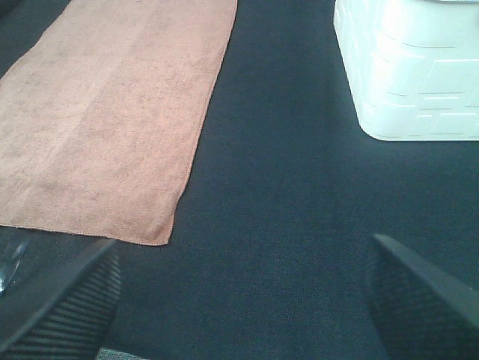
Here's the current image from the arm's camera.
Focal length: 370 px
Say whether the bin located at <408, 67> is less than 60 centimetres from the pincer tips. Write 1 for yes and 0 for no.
1
